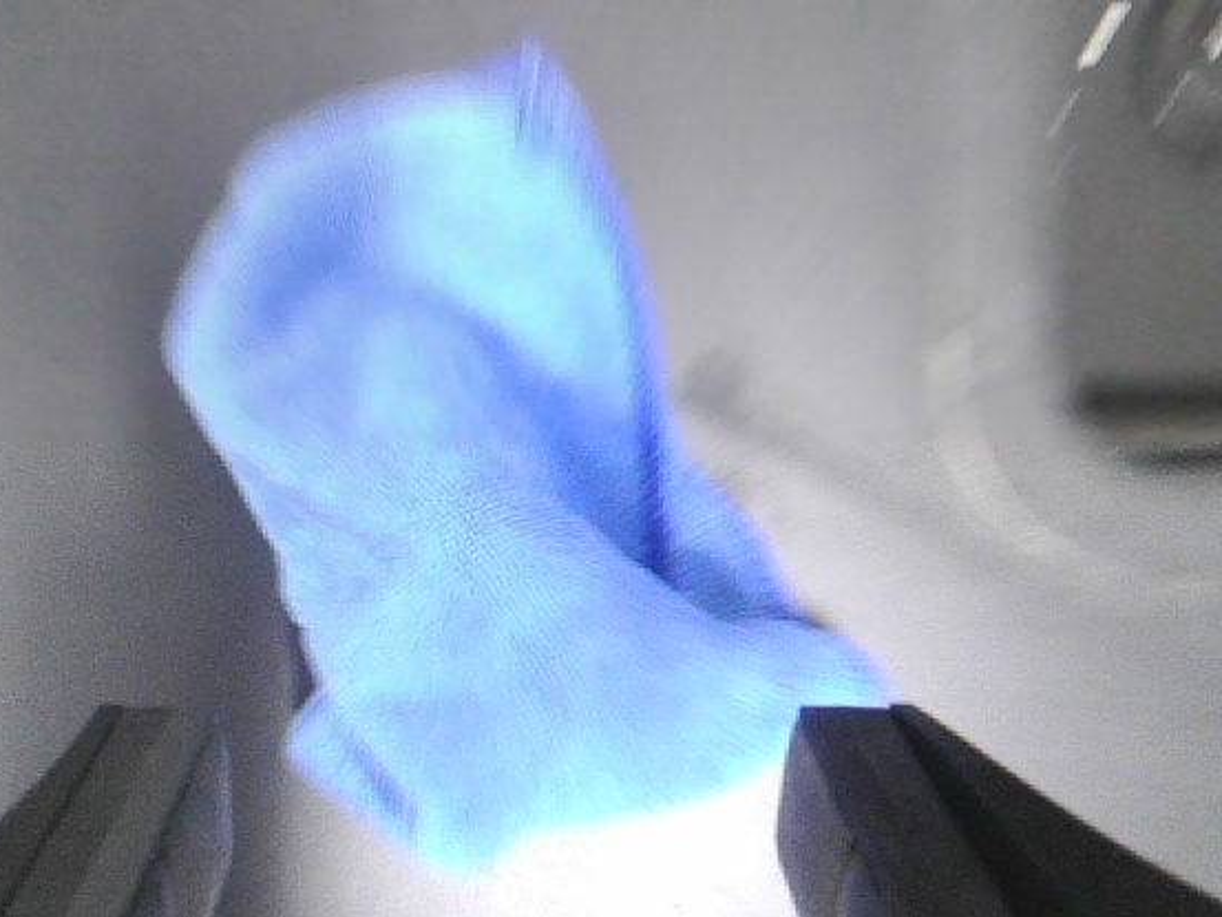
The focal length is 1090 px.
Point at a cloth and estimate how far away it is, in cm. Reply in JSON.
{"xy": [473, 533], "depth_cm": 22.2}
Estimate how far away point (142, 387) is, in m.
0.228
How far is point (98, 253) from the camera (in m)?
0.225
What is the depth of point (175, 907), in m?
0.096
